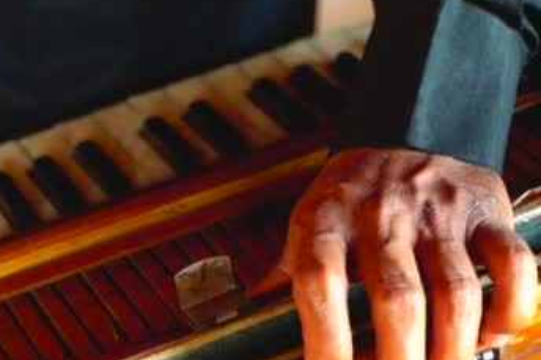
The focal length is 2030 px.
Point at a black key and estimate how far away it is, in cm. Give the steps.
Position in the image: (280, 107)
Edge pixels: (252, 84), (313, 129)
Size in the image = √((313 - 252)² + (129 - 84)²) = 76 px
Actual size ≈ 5.4 cm
Depth = focal length · actual size / size in the image = 2030 · 5.4 / 76 = 144.2 cm
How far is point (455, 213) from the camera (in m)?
1.212
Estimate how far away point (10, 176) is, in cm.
140.9
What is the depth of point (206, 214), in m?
1.320
